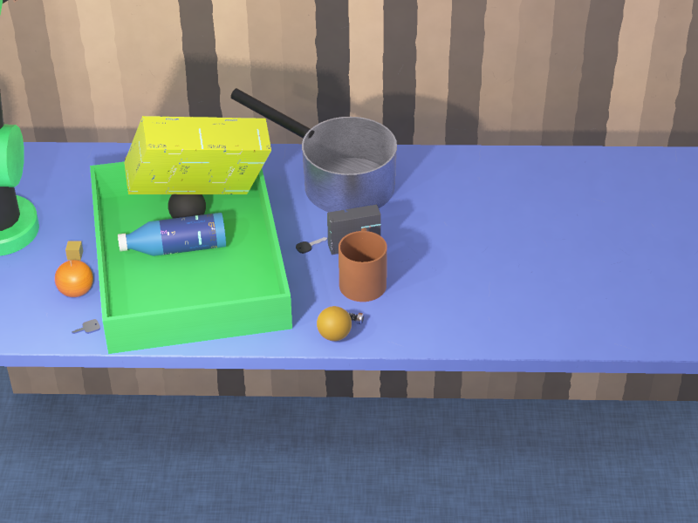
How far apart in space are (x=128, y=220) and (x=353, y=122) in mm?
446

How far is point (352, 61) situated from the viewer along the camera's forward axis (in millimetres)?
2815

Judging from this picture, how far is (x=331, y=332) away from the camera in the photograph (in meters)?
2.274

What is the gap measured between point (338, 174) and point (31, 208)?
1.786ft

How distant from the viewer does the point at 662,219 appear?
2525 millimetres

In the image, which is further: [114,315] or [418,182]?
[418,182]

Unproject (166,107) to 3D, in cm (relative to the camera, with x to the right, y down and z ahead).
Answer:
(-37.3, -31.4, 290.2)

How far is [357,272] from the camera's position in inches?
91.80

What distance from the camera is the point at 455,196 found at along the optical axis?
8.454ft

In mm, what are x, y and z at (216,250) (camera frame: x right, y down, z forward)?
(-230, -19, 2470)

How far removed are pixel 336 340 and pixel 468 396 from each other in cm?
123.6

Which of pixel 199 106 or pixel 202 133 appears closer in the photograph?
pixel 202 133

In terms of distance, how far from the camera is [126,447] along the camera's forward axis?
337.0cm

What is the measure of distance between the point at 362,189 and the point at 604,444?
1180mm

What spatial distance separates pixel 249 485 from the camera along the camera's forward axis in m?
3.282

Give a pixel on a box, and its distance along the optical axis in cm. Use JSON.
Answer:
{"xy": [196, 155], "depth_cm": 235.8}

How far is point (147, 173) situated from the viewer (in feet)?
7.829

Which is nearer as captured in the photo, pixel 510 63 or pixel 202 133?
pixel 202 133

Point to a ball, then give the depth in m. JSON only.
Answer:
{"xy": [334, 323], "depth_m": 2.270}
